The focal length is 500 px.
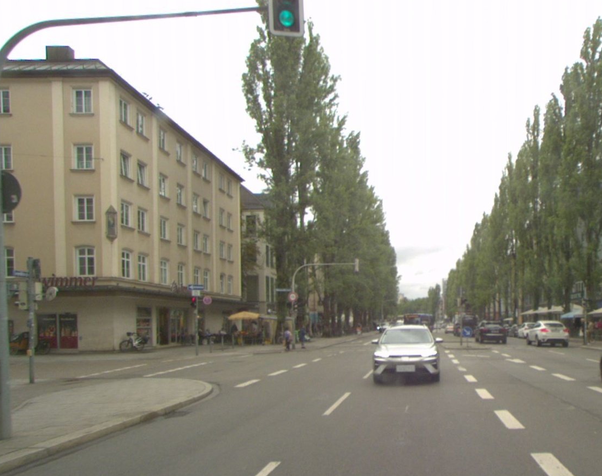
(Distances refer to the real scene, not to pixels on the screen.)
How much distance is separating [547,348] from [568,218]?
744 inches

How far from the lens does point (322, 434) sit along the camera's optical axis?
7.58 metres

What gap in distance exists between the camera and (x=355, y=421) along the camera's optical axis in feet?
27.6

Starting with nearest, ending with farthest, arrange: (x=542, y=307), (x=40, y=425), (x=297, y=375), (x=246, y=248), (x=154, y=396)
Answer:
(x=40, y=425) → (x=154, y=396) → (x=297, y=375) → (x=246, y=248) → (x=542, y=307)

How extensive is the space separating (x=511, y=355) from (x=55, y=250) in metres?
26.1

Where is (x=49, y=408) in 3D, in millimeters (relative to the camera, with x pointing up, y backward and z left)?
(-3731, -11676, 5201)

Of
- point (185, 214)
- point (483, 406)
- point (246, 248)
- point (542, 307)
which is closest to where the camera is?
point (483, 406)

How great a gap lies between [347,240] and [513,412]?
54.4 meters

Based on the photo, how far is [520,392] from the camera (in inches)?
405

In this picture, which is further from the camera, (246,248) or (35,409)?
(246,248)

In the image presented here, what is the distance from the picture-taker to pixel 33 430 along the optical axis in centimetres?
907

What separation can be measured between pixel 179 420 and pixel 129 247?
985 inches

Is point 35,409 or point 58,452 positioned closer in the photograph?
point 58,452

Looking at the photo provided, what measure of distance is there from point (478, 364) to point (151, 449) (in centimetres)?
1355

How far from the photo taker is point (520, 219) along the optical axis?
60989 millimetres

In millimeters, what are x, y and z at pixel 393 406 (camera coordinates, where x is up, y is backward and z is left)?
(-3407, -9594, -1874)

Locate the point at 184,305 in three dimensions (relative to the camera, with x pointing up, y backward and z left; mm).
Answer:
(-5232, -39439, 8127)

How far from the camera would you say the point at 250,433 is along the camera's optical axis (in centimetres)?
807

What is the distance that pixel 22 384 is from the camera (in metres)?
17.9

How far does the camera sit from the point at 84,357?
2906 centimetres

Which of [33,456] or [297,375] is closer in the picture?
[33,456]

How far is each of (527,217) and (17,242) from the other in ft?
175

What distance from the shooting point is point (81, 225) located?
32.4 meters
